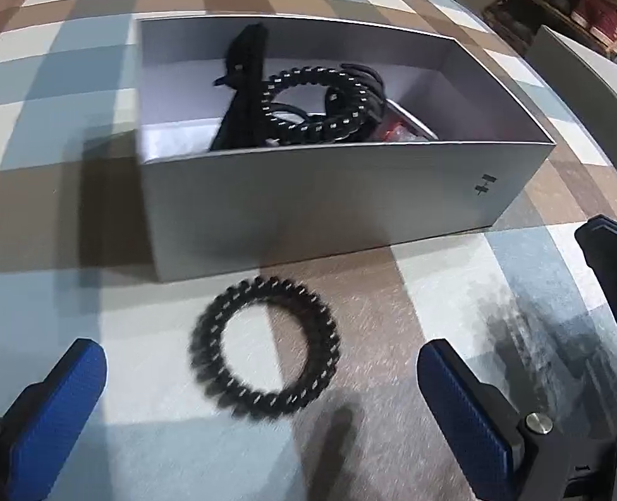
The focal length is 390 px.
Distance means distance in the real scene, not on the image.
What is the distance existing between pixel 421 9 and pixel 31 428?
53.9 centimetres

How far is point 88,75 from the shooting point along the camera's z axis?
20.4 cm

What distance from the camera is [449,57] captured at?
0.207 m

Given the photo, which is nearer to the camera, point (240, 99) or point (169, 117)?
point (240, 99)

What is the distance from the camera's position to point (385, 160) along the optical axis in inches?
4.90

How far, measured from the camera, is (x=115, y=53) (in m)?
0.223

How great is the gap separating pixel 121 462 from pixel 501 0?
6.537ft

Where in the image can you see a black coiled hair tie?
[265,354]

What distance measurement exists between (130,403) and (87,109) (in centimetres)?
16.5

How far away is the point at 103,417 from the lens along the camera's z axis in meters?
0.110

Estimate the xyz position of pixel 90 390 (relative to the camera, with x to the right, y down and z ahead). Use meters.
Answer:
(-0.060, 0.040, 0.092)

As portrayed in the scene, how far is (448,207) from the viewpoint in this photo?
0.552 feet

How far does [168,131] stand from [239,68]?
0.070 m

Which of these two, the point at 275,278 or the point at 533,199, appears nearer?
the point at 275,278

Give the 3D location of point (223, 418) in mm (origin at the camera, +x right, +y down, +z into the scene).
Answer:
(-28, 57, 121)

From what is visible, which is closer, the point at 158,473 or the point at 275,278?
the point at 158,473

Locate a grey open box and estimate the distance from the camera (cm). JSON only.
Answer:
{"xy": [324, 210], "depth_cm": 13.7}

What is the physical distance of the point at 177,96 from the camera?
0.177 meters

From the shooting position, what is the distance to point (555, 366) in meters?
0.166
